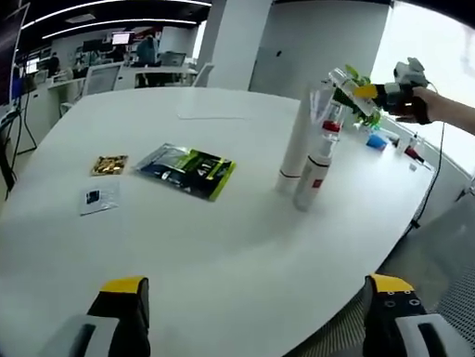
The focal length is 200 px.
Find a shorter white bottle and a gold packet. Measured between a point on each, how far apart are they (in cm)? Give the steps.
Shorter white bottle: pixel (319, 161), depth: about 25.5 cm
Gold packet: pixel (109, 165), depth: about 27.0 cm
Gap across the image: about 34.4 cm
Depth gap = 27.0 - 25.5 = 1.5 cm
Distance = sqrt(gap across the image^2 + depth gap^2) = sqrt(34.4^2 + 1.5^2) = 34.4 cm
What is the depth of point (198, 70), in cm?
269.9
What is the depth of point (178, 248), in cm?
19.6
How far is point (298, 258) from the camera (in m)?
0.224
